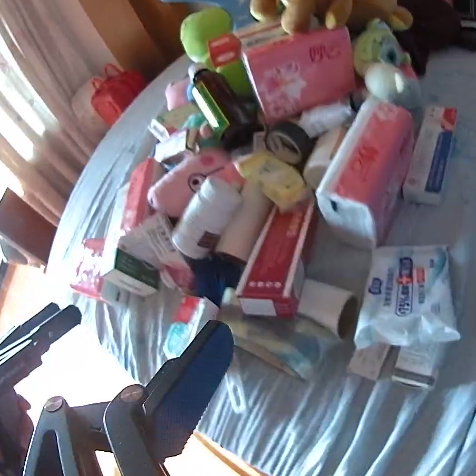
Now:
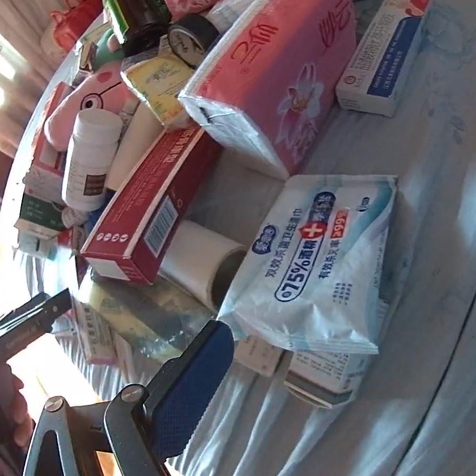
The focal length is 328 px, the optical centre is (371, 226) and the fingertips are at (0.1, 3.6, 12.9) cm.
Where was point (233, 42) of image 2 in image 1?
[349, 158]
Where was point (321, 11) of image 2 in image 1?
[400, 138]
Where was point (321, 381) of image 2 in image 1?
[419, 370]
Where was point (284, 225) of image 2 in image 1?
[385, 277]
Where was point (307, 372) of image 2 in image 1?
[408, 366]
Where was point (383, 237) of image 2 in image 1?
[448, 281]
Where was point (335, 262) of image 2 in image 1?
[425, 294]
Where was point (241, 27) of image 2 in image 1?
[351, 147]
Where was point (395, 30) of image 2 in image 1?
[436, 142]
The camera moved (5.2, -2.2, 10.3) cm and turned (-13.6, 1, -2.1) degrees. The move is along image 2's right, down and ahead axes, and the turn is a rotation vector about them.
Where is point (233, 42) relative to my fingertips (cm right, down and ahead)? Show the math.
In image 1: (349, 158)
Lens distortion: too large to triangulate
Depth ≈ 13.9 cm
Right of the camera ≈ -7.1 cm
Down from the camera ≈ -9.5 cm
From the fingertips = (right, down, depth) − fingertips = (-7.1, -9.5, 13.9) − (0.1, 3.6, 12.9) = (-7.2, -13.1, 1.0) cm
Would closing now pinch that exact spot? no
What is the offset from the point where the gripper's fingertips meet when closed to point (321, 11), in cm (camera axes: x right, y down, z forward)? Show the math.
In image 1: (400, 138)
Lens distortion: too large to triangulate
Depth ≈ 15.2 cm
Right of the camera ≈ -2.8 cm
Down from the camera ≈ -11.9 cm
From the fingertips = (right, down, depth) − fingertips = (-2.8, -11.9, 15.2) − (0.1, 3.6, 12.9) = (-2.9, -15.5, 2.3) cm
Would closing now pinch that exact spot? no
